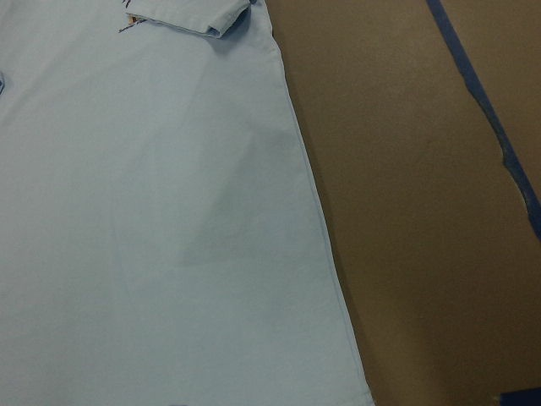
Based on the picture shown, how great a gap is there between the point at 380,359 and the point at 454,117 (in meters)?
0.18

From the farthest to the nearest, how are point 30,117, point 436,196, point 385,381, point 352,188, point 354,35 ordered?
point 30,117 → point 354,35 → point 352,188 → point 436,196 → point 385,381

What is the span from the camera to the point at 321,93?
13.50 inches

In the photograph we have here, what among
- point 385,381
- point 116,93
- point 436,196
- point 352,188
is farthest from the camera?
point 116,93

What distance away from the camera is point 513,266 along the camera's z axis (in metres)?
0.25

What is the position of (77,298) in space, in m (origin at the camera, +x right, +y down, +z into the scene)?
(-0.179, 0.089, 0.361)

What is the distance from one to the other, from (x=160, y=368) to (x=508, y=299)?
255 mm

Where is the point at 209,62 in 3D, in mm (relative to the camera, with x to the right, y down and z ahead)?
(-64, -144, 402)

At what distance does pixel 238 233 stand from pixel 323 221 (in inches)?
2.82

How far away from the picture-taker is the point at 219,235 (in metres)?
0.33

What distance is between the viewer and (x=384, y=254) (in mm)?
280

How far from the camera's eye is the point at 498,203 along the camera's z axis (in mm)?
265

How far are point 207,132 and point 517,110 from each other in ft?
0.84

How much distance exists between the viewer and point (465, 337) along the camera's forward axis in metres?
0.25

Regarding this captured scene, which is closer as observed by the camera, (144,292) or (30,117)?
(144,292)

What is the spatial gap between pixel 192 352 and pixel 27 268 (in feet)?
0.70

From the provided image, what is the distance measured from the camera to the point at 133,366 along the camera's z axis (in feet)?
1.04

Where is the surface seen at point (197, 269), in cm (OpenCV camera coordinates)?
(-6.2, 5.7, 32.7)

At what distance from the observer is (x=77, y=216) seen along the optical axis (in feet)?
1.29

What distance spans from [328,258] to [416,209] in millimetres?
73

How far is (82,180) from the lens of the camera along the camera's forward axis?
40.9cm

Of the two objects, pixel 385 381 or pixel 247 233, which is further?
pixel 247 233

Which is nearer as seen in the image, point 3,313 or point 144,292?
point 144,292
